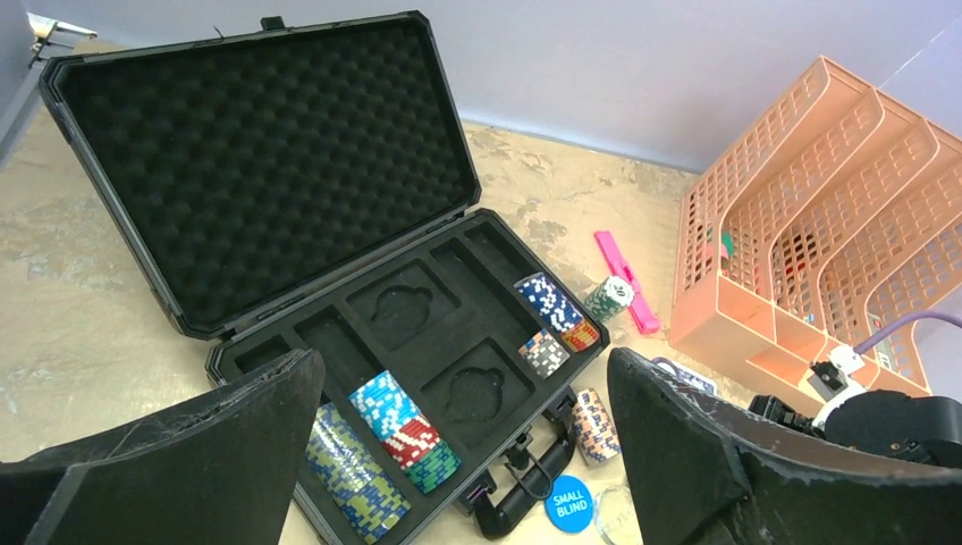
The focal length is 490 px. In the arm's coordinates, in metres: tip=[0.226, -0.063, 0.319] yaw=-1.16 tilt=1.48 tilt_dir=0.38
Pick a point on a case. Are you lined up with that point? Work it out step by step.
Case: pixel (269, 144)
Spot straight below the gripper: (352, 518)
Error right in the picture ≈ -0.126 m
Error up in the picture ≈ 0.275 m
Picture right, in the arm's axes = (cos(yaw), sin(yaw)) = (cos(-1.16), sin(-1.16)) = (0.399, -0.917)
Picture up, in the arm's axes = (-sin(yaw), cos(yaw)) = (0.917, 0.399)
Move = error right × picture right + error up × picture up = -0.126 × (0.399, -0.917) + 0.275 × (0.917, 0.399) = (0.202, 0.225) m
New position = tip + move = (0.226, -0.063) + (0.202, 0.225) = (0.428, 0.162) m
Length of the move = √(0.202² + 0.225²) = 0.302 m
Lined up (within 0.02 m)? 0.302 ≥ 0.02, so no
